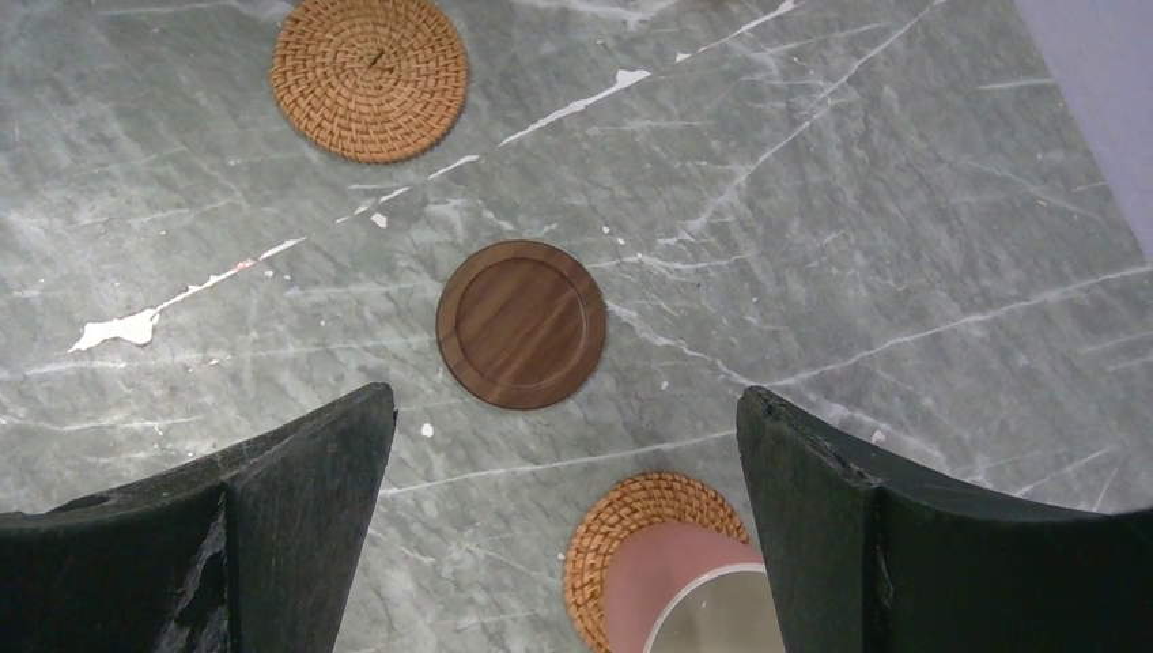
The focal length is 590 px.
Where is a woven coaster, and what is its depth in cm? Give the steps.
Position in the image: (370, 61)
Edges: (271, 81), (467, 81)
Span in pixels = 467 - 271 = 196 px
Physical span ≈ 9.9 cm
Depth = focal length × physical span / span in pixels = 590 × 9.9 / 196 = 29.8 cm
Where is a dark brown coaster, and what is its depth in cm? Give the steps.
Position in the image: (522, 327)
Edges: (437, 325), (605, 325)
Span in pixels = 605 - 437 = 168 px
Physical span ≈ 8.9 cm
Depth = focal length × physical span / span in pixels = 590 × 8.9 / 168 = 31.3 cm
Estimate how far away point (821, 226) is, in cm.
36.3
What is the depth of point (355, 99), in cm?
30.5
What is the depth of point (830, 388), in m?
0.355
